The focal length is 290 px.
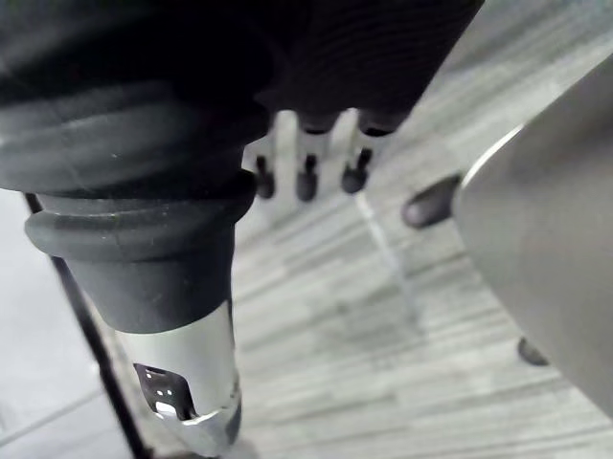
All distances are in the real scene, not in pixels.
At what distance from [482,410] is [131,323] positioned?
0.75 metres

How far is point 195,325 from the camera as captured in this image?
64 mm

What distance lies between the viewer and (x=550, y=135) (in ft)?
0.47

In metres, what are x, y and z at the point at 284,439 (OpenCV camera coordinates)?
(-0.036, 0.555, 0.813)

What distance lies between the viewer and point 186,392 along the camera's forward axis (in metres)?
0.07

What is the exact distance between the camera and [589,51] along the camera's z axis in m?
0.45

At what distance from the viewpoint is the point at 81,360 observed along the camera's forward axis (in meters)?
0.93

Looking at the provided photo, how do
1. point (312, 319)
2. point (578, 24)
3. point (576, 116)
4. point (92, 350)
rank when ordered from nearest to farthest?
point (576, 116)
point (578, 24)
point (312, 319)
point (92, 350)

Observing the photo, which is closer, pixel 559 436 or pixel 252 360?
pixel 559 436

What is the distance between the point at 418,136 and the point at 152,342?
621 millimetres

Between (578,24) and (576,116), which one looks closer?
(576,116)

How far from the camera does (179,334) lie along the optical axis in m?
0.06

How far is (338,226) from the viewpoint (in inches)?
26.22

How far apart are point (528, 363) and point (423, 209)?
354mm

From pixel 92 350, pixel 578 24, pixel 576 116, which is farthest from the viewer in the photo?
pixel 92 350

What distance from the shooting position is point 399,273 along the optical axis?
0.62 m

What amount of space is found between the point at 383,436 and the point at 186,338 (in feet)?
2.62

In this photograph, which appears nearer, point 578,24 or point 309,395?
point 578,24

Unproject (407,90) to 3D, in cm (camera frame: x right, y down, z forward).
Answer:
(3.5, -4.8, 9.2)

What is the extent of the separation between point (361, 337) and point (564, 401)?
1.270 feet

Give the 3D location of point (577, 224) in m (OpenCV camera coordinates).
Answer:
(0.127, -0.008, 0.130)

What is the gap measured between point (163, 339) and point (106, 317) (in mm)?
13

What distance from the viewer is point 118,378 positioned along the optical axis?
0.98 metres
